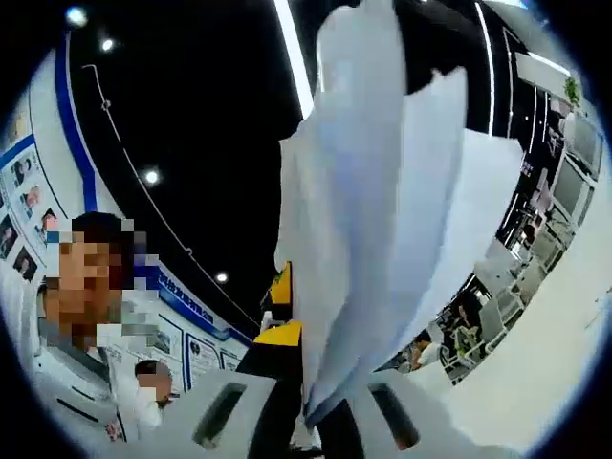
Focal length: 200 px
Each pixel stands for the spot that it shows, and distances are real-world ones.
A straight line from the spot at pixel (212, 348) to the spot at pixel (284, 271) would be 274.7 centimetres long.
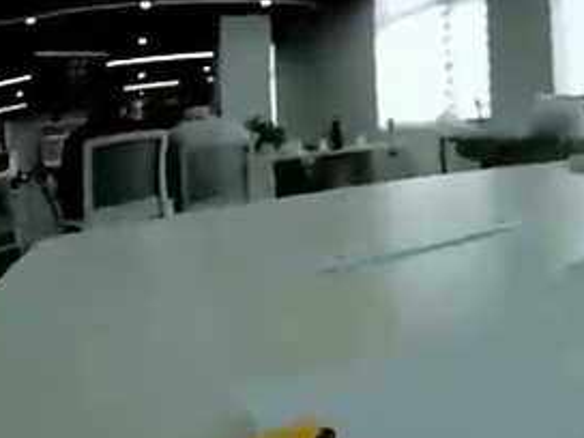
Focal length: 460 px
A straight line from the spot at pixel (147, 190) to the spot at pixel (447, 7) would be 301.6 centimetres long.
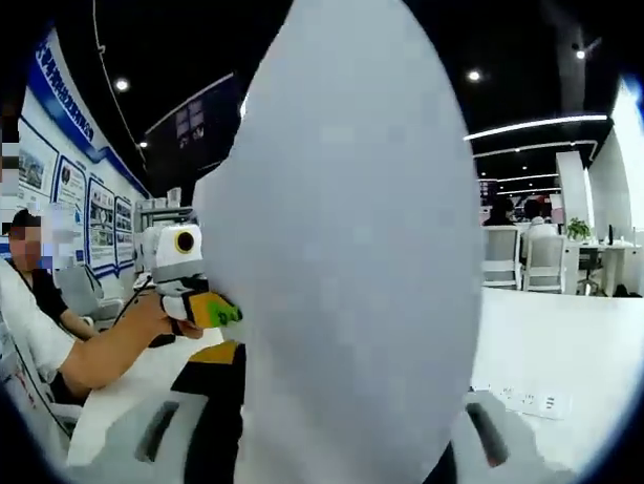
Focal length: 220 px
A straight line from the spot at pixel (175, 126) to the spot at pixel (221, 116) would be 27.2 centimetres long.
